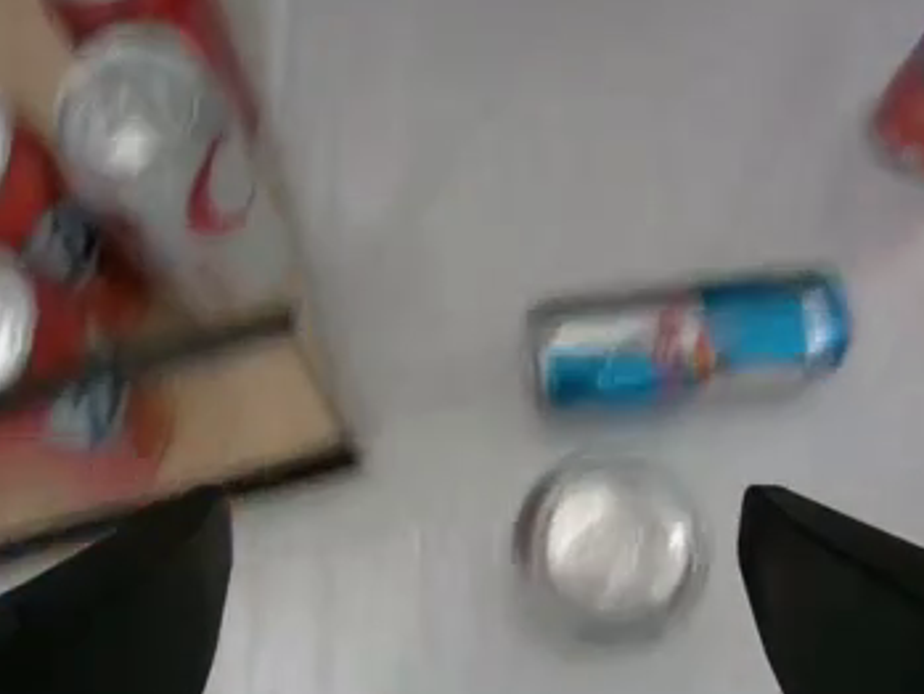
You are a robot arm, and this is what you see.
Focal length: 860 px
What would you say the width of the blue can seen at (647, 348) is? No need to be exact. 0.05 meters wide.
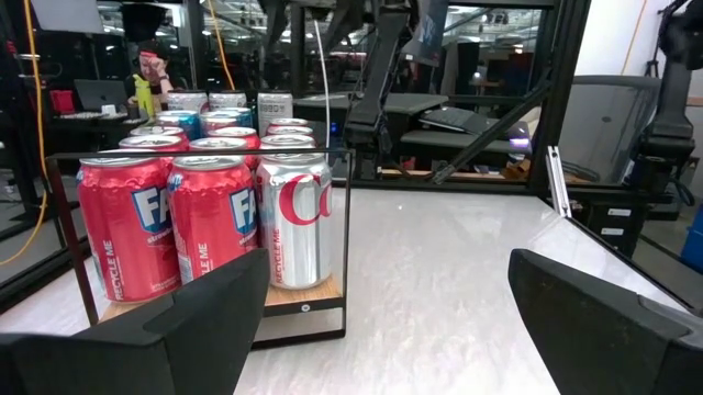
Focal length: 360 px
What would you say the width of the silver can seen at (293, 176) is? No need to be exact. 0.06 meters wide.
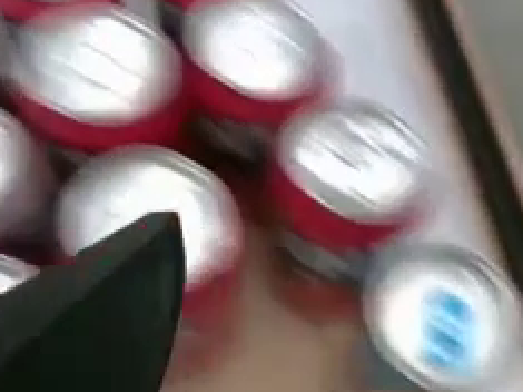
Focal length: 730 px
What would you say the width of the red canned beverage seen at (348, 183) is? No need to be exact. 0.06 meters wide.
